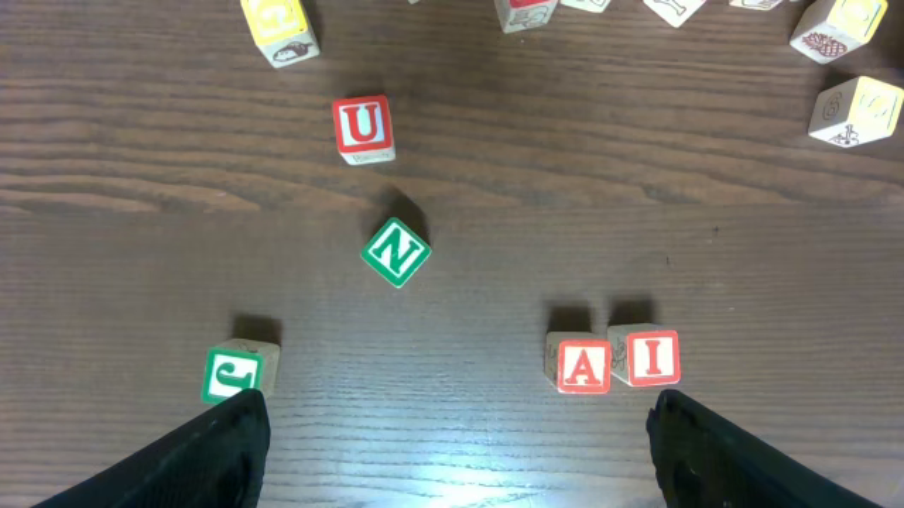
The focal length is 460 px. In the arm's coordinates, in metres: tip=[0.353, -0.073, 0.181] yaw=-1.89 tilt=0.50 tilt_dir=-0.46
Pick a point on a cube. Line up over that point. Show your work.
Cube: at (644, 343)
Where the gripper would land: (430, 322)
Error right in the image ≈ 0.121 m
Error up in the image ≈ -0.009 m
Image right, in the arm's axes = (cos(yaw), sin(yaw)) = (cos(-1.89), sin(-1.89)) = (-0.314, -0.949)
Image up, in the arm's axes = (-sin(yaw), cos(yaw)) = (0.949, -0.314)
Move = error right × image right + error up × image up = 0.121 × (-0.314, -0.949) + (-0.009) × (0.949, -0.314) = (-0.047, -0.112) m
New position = tip + move = (0.353, -0.073) + (-0.047, -0.112) = (0.306, -0.185) m
Length of the move = √((-0.047)² + (-0.112)²) = 0.121 m
Already lined up (within 0.02 m)? 0.121 ≥ 0.02, so no
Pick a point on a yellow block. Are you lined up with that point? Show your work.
Yellow block: at (274, 26)
Where the gripper would land: (430, 322)
Error right in the image ≈ -0.088 m
Error up in the image ≈ 0.164 m
Image right, in the arm's axes = (cos(yaw), sin(yaw)) = (cos(-1.89), sin(-1.89)) = (-0.314, -0.949)
Image up, in the arm's axes = (-sin(yaw), cos(yaw)) = (0.949, -0.314)
Move = error right × image right + error up × image up = -0.088 × (-0.314, -0.949) + 0.164 × (0.949, -0.314) = (0.183, 0.032) m
New position = tip + move = (0.353, -0.073) + (0.183, 0.032) = (0.536, -0.041) m
Length of the move = √(0.183² + 0.032²) = 0.186 m
Lined up (within 0.02 m)? 0.186 ≥ 0.02, so no
